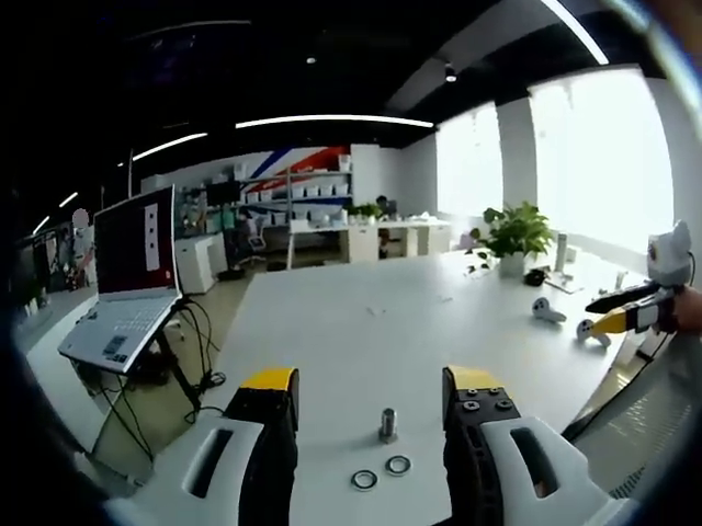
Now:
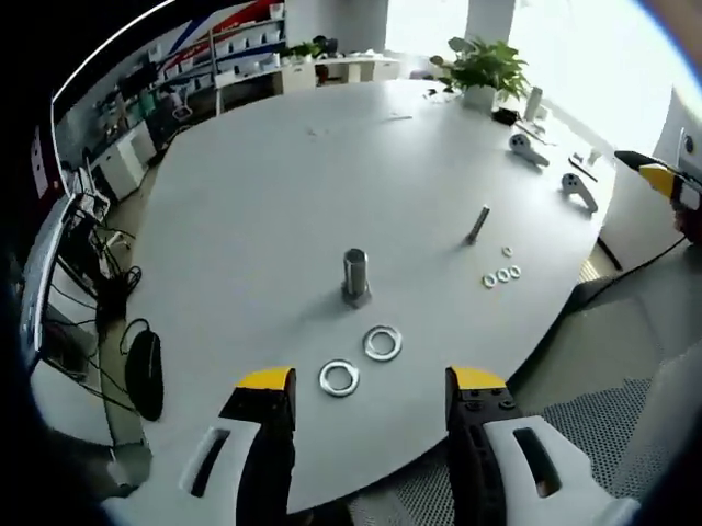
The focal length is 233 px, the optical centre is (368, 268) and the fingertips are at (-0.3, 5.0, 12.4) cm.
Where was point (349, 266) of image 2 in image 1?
[385, 418]
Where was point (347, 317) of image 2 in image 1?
[379, 448]
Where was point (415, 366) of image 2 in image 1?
[421, 481]
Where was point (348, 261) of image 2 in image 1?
[384, 415]
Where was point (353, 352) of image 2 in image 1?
[379, 468]
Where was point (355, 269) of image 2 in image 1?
[388, 419]
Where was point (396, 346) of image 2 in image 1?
[409, 468]
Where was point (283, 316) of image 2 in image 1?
[334, 441]
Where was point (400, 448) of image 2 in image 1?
out of view
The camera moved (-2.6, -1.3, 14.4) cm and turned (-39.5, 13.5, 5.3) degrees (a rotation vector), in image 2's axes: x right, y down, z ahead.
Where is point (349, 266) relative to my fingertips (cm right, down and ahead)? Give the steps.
Same point in image 1: (385, 418)
Lens distortion: too large to triangulate
Estimated depth ~ 18.9 cm
Right of the camera = (x - centre x) * depth / focal length = (349 - 368) * 18.9 / 233 = -1.5 cm
Down from the camera = (y - centre y) * depth / focal length = (266 - 268) * 18.9 / 233 = -0.2 cm
Offset = (right, down, depth) - fingertips = (-1.5, -0.2, 18.9) - (-0.3, 5.0, 12.4) = (-1.2, -5.2, 6.5) cm
Would the fingertips close on that exact spot? no
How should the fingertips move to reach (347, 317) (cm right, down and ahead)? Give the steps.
Same point in image 1: (379, 448)
Lens distortion: too large to triangulate
Estimated depth ~ 22.6 cm
Right of the camera = (x - centre x) * depth / focal length = (347 - 368) * 22.6 / 233 = -2.0 cm
Down from the camera = (y - centre y) * depth / focal length = (317 - 268) * 22.6 / 233 = 4.8 cm
Offset = (right, down, depth) - fingertips = (-2.0, 4.8, 22.6) - (-0.3, 5.0, 12.4) = (-1.7, -0.2, 10.2) cm
Would the fingertips close on that exact spot? no
